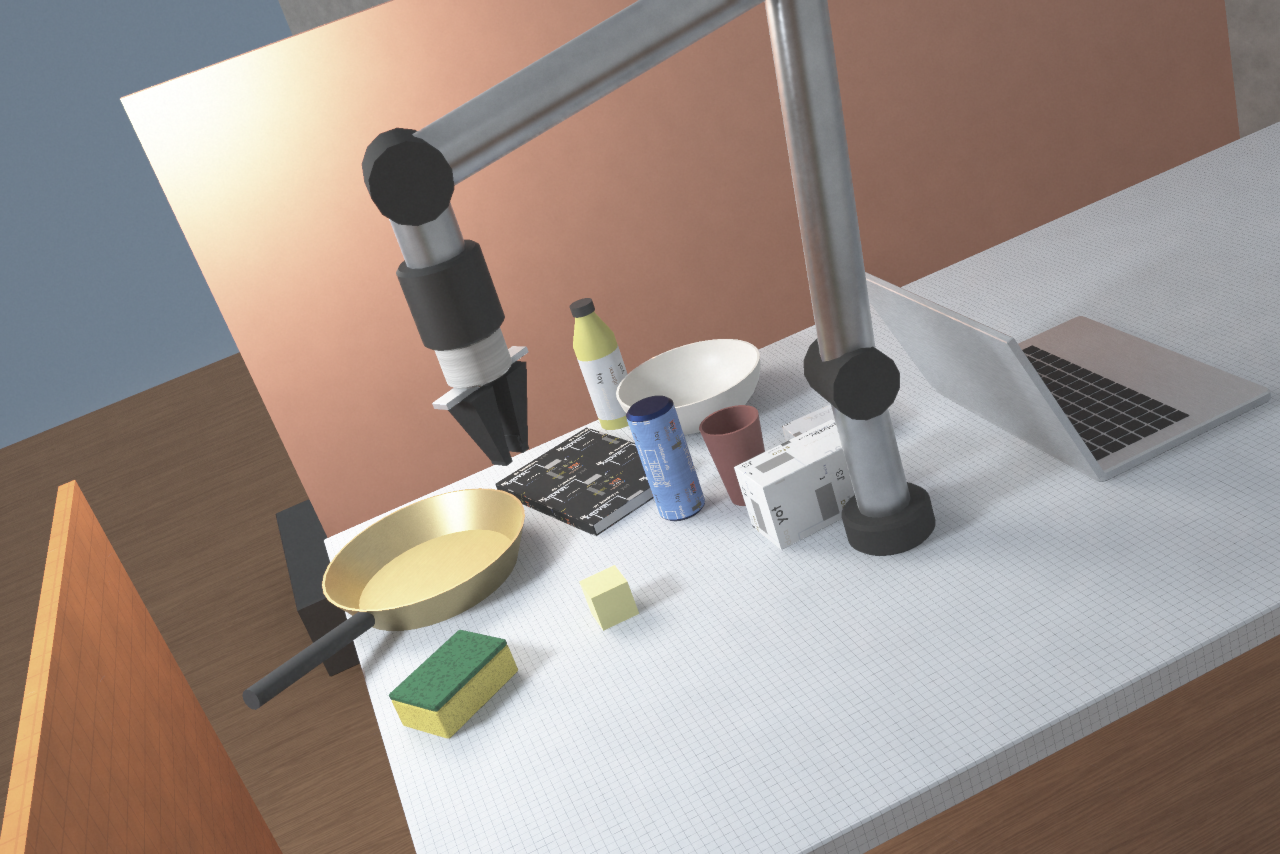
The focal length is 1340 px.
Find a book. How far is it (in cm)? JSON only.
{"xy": [583, 481], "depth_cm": 159.3}
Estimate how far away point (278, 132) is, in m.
1.788
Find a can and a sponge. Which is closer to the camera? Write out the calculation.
Can: pixel (665, 458), depth ~ 143.4 cm
Sponge: pixel (453, 683), depth ~ 125.0 cm
Compare the depths: 125.0 < 143.4
Closer to the camera: sponge
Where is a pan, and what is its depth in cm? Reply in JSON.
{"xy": [411, 572], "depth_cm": 154.6}
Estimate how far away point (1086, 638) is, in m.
1.100
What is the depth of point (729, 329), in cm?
210.3
